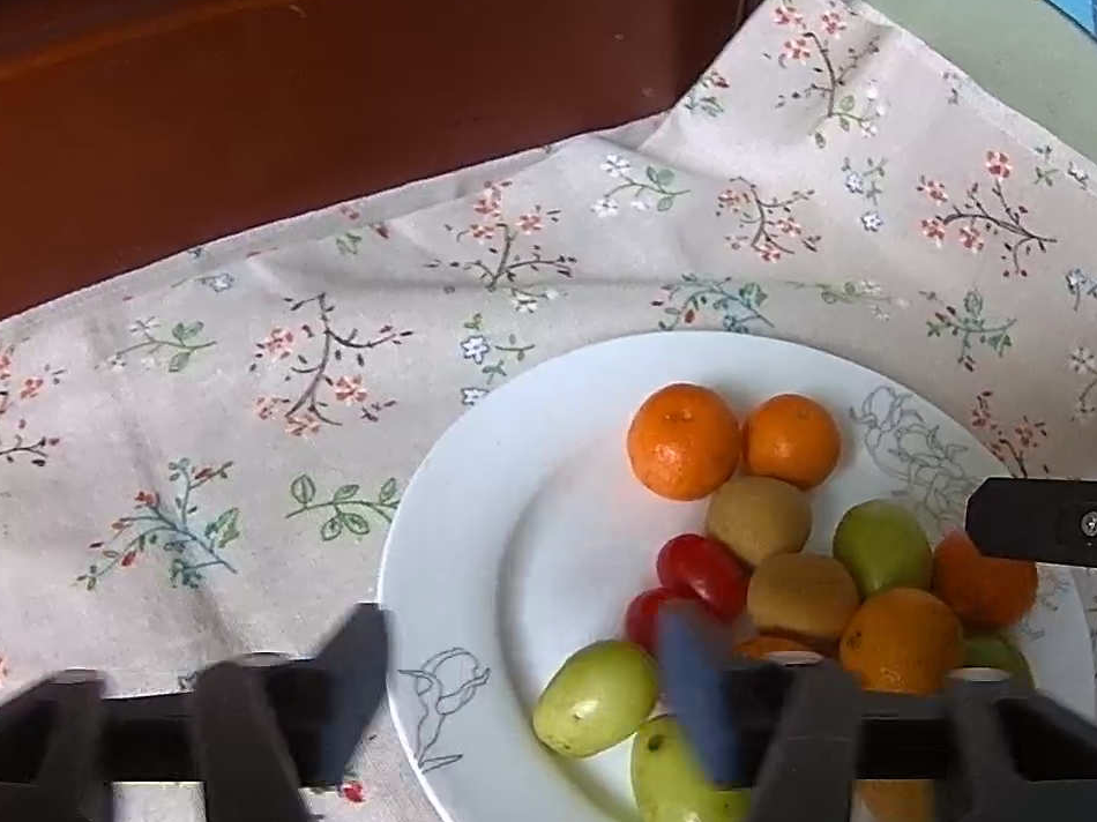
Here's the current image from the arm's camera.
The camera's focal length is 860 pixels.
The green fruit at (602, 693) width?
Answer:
Around 1.2 inches
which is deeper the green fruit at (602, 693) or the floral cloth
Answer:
The floral cloth
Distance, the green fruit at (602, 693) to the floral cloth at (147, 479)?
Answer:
Around 6.0 inches
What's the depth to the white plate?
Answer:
Around 9.2 inches
